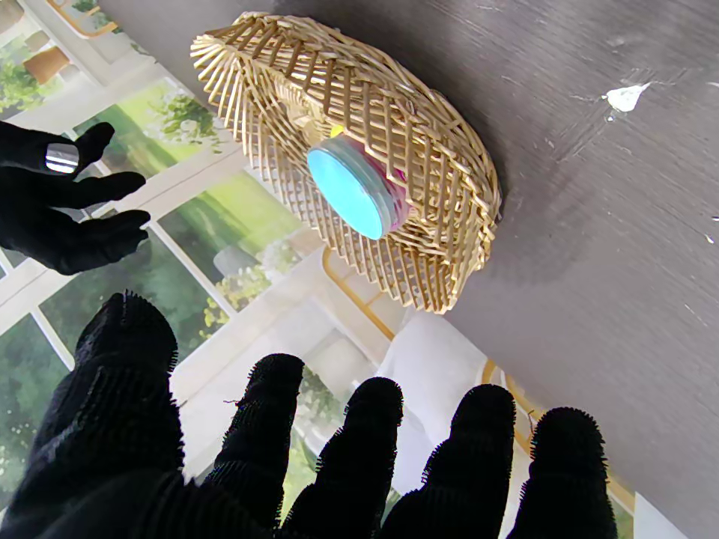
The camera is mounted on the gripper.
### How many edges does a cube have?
A cube has 12 edges.

### Find the real distance, not the image one, between the cyan lid near x=346, y=190 and the spot at pixel x=246, y=217. Report lengths in cm.
37

### checking depth order, the spot at pixel x=246, y=217 or the spot at pixel x=574, y=403 nearer the camera?
spot at pixel x=574, y=403

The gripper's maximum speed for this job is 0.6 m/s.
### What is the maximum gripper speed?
The maximum gripper speed is 0.6 m/s.

### What is the distance between the camera and the cyan lid near x=346, y=190? Report lengths in cm.
31

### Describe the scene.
A woven basket holding a round, blue-topped container sits on a scuffed grey surface. Behind it is a printed-looking picture of white-framed windows and greenery. Black fingers reach in from the left and bottom, and one at the left has a silver band.

### How far is the spot at pixel x=100, y=36 from where the picture was taken? Report lengths in cm.
80

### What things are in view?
Woven basket, blue-topped round container, black gripper fingers, silver band, picture of windows and greenery, grey surface.

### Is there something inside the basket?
Yes, a small round container is in the basket.

